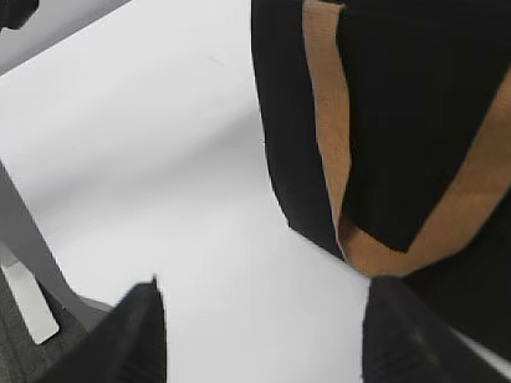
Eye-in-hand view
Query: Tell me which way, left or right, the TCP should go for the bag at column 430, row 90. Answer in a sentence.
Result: To center on the bag at column 430, row 90, the arm must translate right.
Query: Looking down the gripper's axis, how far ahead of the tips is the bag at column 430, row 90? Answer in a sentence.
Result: The approach-axis offset between the TCP and the bag at column 430, row 90 is 189 mm.
